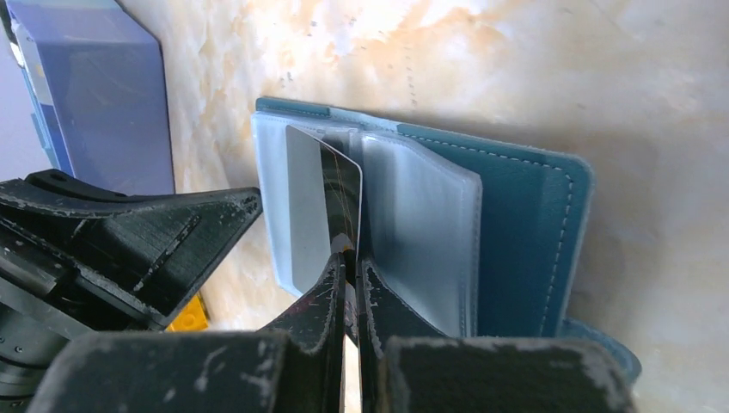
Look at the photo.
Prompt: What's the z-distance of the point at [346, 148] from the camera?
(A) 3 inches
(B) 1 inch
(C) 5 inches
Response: C

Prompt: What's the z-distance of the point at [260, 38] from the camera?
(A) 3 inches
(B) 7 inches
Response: B

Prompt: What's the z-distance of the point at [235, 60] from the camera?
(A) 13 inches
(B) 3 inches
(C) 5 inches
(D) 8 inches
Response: D

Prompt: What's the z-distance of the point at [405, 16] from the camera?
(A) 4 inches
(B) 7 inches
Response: A

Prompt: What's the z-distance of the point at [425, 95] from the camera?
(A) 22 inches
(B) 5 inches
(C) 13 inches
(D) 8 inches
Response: B

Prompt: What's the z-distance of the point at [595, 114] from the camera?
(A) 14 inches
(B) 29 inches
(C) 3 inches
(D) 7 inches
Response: C

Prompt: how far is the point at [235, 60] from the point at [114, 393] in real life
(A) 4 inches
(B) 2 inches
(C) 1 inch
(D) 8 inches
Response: D

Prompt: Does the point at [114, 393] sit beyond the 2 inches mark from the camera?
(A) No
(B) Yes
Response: A

